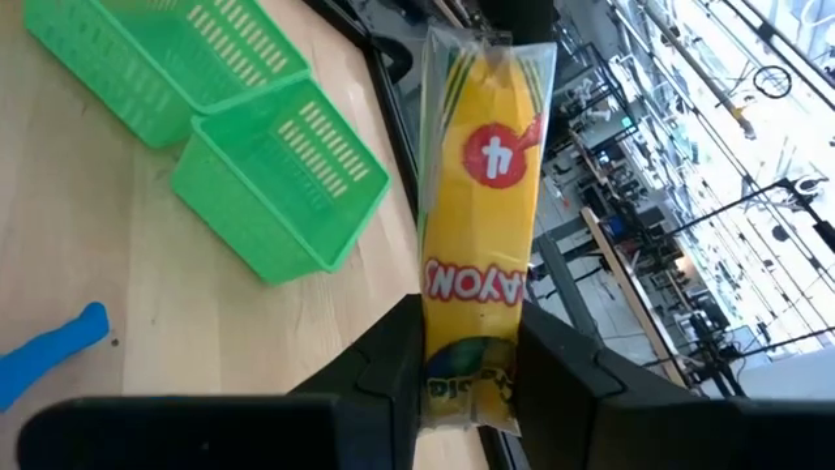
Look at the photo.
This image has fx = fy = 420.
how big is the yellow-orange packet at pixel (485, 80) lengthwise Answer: 7.3 centimetres
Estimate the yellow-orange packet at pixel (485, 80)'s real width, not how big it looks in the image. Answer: 2.1 centimetres
